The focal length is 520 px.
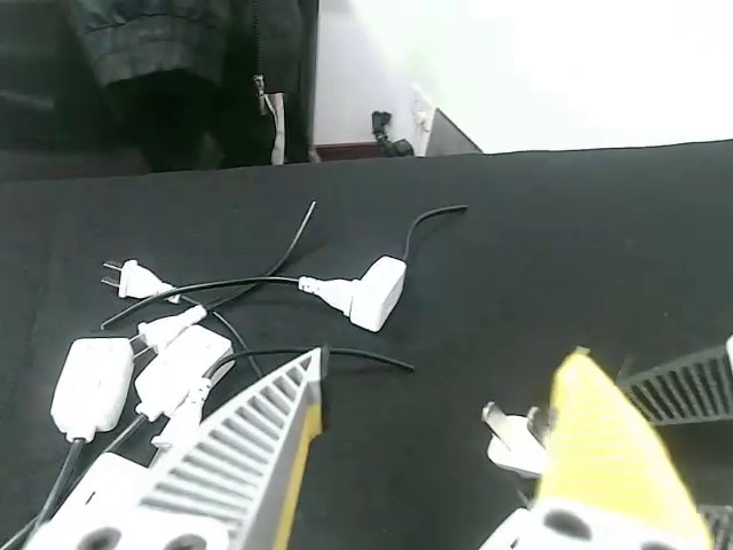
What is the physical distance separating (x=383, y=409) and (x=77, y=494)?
156 mm

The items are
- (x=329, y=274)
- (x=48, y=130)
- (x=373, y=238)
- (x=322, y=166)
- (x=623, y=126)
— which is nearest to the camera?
(x=329, y=274)

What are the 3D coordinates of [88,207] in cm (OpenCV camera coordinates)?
(-20.6, -4.7, 40.8)

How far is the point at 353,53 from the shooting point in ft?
3.59

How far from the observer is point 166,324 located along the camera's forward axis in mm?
312

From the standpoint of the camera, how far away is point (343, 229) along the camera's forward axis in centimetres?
41.9

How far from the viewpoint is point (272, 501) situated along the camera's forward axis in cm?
8.4

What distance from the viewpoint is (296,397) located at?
10.4cm

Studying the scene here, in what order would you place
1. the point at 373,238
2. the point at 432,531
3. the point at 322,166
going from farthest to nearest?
the point at 322,166, the point at 373,238, the point at 432,531

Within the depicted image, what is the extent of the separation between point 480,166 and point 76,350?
390 mm

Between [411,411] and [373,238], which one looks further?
[373,238]

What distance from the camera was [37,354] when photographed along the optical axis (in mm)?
304

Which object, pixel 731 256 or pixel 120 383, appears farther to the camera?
pixel 731 256

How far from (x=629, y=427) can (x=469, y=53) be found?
37.17 inches

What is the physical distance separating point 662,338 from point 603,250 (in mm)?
96

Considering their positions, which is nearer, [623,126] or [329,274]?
[329,274]

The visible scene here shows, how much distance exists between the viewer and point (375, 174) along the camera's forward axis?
487 mm

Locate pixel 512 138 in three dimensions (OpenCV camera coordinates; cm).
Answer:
(27.3, -22.3, 89.5)

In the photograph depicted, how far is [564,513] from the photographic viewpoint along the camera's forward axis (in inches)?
3.01

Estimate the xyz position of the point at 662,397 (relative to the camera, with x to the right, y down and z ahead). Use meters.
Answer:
(0.087, 0.036, 0.148)

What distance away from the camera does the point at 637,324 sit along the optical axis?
374mm

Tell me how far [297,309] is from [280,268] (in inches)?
1.70

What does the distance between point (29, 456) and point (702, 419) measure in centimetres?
28.7
